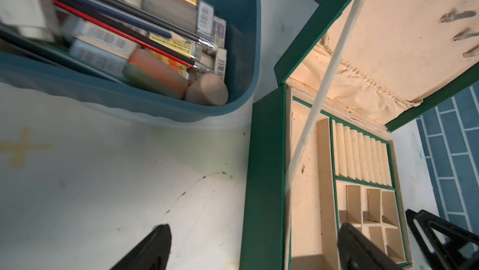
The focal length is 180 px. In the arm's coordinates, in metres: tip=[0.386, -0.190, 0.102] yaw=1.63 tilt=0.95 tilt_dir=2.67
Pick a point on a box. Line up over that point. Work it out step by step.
Box: pixel (404, 67)
Where the gripper would land: (198, 209)
Gap right in the picture ≈ 0.178 m
Gap up in the picture ≈ 0.136 m
Picture right, in the arm's axes = (cos(yaw), sin(yaw)) = (cos(1.63), sin(1.63)) = (-0.059, 0.998)
Picture up, in the arm's axes = (-sin(yaw), cos(yaw)) = (-0.998, -0.059)
Move = gap right * picture right + gap up * picture up = 0.178 * (-0.059, 0.998) + 0.136 * (-0.998, -0.059) = (-0.146, 0.170) m
Goal = tip + move = (0.386, -0.190) + (-0.146, 0.170) = (0.240, -0.020) m
Length of the move = sqrt((-0.146)^2 + 0.170^2) = 0.224 m
Lined up already (within 0.02 m)? 0.224 >= 0.02, so no
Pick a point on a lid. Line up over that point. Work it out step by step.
Lid: pixel (438, 16)
Where the gripper would land: (198, 209)
Gap right in the picture ≈ 0.152 m
Gap up in the picture ≈ 0.155 m
Picture right, in the arm's axes = (cos(yaw), sin(yaw)) = (cos(1.63), sin(1.63)) = (-0.059, 0.998)
Picture up, in the arm's axes = (-sin(yaw), cos(yaw)) = (-0.998, -0.059)
Move = gap right * picture right + gap up * picture up = 0.152 * (-0.059, 0.998) + 0.155 * (-0.998, -0.059) = (-0.164, 0.143) m
Goal = tip + move = (0.386, -0.190) + (-0.164, 0.143) = (0.222, -0.047) m
Length of the move = sqrt((-0.164)^2 + 0.143^2) = 0.218 m
Lined up already (within 0.02 m)? 0.218 >= 0.02, so no
